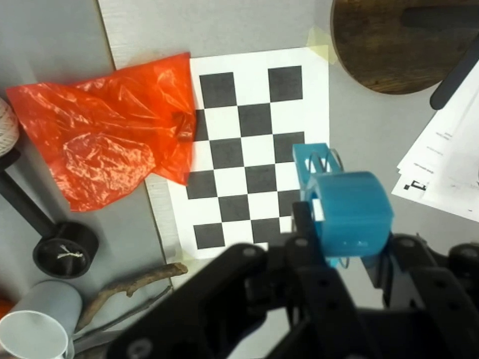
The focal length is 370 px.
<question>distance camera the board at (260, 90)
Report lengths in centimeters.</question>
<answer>Depth: 43.6 cm.</answer>
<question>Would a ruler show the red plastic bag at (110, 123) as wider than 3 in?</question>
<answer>Yep.</answer>
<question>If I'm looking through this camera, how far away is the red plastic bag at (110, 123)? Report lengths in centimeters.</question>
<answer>Close to 42.0 cm.</answer>
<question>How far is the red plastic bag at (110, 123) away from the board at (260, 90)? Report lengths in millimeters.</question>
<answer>Around 179 mm.</answer>
